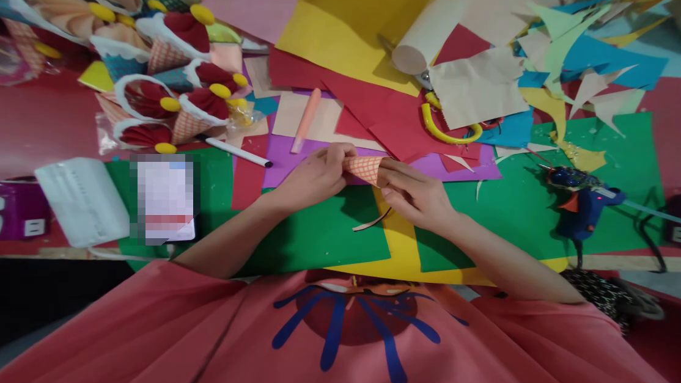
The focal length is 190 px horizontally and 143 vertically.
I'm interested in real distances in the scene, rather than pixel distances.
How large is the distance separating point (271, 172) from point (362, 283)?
257 millimetres

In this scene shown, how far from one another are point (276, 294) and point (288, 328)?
0.063 m

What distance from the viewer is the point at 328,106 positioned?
10.99 inches

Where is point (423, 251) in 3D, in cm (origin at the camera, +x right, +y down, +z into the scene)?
(12.2, 11.6, 27.5)

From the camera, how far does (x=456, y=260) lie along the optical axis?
27.2cm

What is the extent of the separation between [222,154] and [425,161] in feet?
0.964

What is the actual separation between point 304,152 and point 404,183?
0.161 metres

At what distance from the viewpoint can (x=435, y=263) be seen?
0.277 m

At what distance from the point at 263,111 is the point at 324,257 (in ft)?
0.954

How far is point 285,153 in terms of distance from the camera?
0.285 meters

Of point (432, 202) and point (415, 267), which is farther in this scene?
point (415, 267)

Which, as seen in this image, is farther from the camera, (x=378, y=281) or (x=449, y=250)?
(x=378, y=281)

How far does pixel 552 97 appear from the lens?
0.834ft

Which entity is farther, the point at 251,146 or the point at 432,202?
the point at 251,146

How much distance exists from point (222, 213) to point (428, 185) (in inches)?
11.21

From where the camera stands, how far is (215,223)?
29.6cm

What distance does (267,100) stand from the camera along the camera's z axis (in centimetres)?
28.6

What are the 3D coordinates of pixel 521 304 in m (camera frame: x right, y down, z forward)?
(0.230, 0.190, 0.231)

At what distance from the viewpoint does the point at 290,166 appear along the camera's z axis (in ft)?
0.934

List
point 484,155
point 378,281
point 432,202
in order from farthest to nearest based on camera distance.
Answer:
1. point 378,281
2. point 484,155
3. point 432,202

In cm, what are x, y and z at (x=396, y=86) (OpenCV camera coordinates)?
(8.0, -19.7, 26.8)

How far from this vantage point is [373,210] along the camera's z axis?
27.5cm

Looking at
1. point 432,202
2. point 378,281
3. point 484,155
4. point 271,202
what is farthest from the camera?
point 378,281
